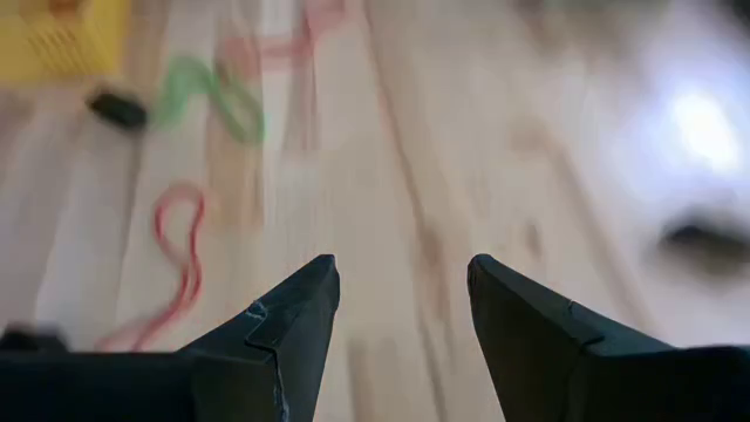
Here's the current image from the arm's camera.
Query: Robot, is the yellow basket @ (61, 34) under 140 mm from your finger tips? (Y/N)
Result: N
